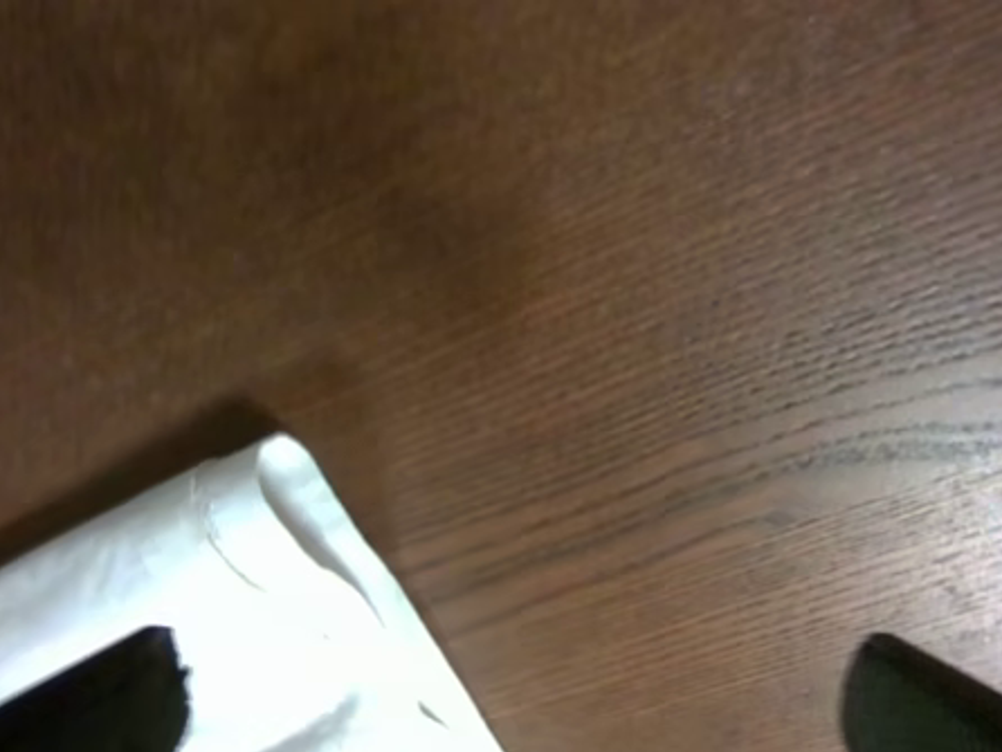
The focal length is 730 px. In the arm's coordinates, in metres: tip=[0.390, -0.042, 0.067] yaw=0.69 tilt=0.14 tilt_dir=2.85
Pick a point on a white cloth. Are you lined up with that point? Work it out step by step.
White cloth: at (338, 721)
Going straight down, the gripper lands at: (542, 454)
Gap right in the image ~ -0.053 m
Gap up in the image ~ -0.080 m
Image right, in the arm's axes = (cos(yaw), sin(yaw)) = (cos(0.69), sin(0.69)) = (0.771, 0.637)
Image up, in the arm's axes = (-sin(yaw), cos(yaw)) = (-0.637, 0.771)
Move = gap right * image right + gap up * image up = -0.053 * (0.771, 0.637) + (-0.080) * (-0.637, 0.771) = (0.010, -0.095) m
Target = tip + move = (0.390, -0.042) + (0.010, -0.095) = (0.400, -0.137) m
Distance to move = sqrt(0.010**2 + (-0.095)**2) = 0.096 m
Lined up (within 0.02 m)? 0.096 >= 0.02, so no
